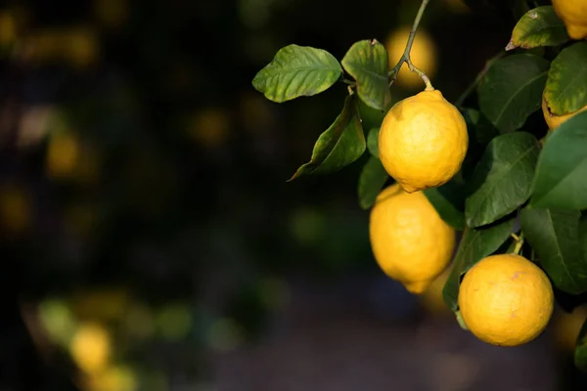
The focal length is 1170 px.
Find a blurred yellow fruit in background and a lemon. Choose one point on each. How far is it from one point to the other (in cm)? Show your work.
Blurred yellow fruit in background: at (417, 56), depth ≈ 147.5 cm
Lemon: at (409, 238), depth ≈ 84.2 cm
Offset in the image plane ≈ 21.9 cm
Depth offset = 147.5 - 84.2 = 63.3 cm
Total distance = sqrt(offset in the image plane^2 + depth offset^2) = sqrt(21.9^2 + 63.3^2) = 67.0 cm
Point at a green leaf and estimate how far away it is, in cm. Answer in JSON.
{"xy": [474, 254], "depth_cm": 78.3}
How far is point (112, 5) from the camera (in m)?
1.58
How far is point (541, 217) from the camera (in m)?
0.77
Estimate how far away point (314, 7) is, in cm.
167.6
